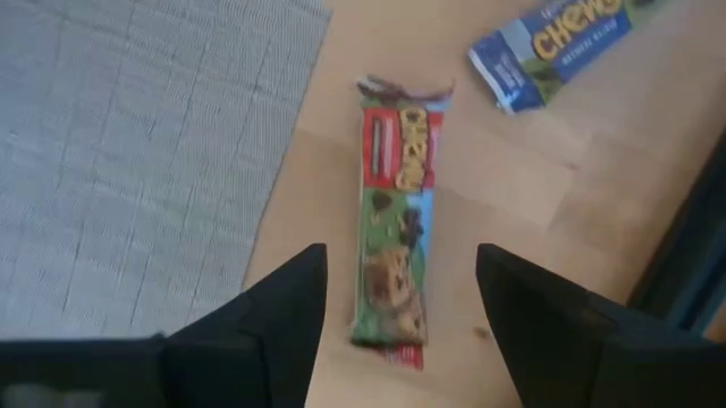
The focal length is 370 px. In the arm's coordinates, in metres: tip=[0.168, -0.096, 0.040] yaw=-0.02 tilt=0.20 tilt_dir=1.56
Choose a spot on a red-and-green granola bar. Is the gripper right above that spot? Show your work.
Red-and-green granola bar: at (397, 232)
Spot straight below the gripper: (390, 235)
Gap right in the image ≈ 0.003 m
Gap up in the image ≈ 0.002 m
Image right, in the arm's axes = (cos(yaw), sin(yaw)) = (cos(-0.02), sin(-0.02)) = (1.000, -0.020)
Image up, in the arm's axes = (-sin(yaw), cos(yaw)) = (0.020, 1.000)
Move = gap right × image right + gap up × image up = 0.003 × (1.000, -0.020) + 0.002 × (0.020, 1.000) = (0.003, 0.002) m
Target = tip + move = (0.168, -0.096) + (0.003, 0.002) = (0.171, -0.094) m
Length of the move = √(0.003² + 0.002²) = 0.004 m
Lined up (within 0.02 m)? 0.004 < 0.02, so yes
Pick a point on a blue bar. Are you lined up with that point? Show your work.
Blue bar: at (553, 45)
Spot straight below the gripper: (390, 235)
Gap right in the image ≈ 0.060 m
Gap up in the image ≈ 0.073 m
Image right, in the arm's axes = (cos(yaw), sin(yaw)) = (cos(-0.02), sin(-0.02)) = (1.000, -0.020)
Image up, in the arm's axes = (-sin(yaw), cos(yaw)) = (0.020, 1.000)
Move = gap right × image right + gap up × image up = 0.060 × (1.000, -0.020) + 0.073 × (0.020, 1.000) = (0.061, 0.072) m
Target = tip + move = (0.168, -0.096) + (0.061, 0.072) = (0.229, -0.024) m
Length of the move = √(0.061² + 0.072²) = 0.094 m
Lined up (within 0.02 m)? 0.094 ≥ 0.02, so no
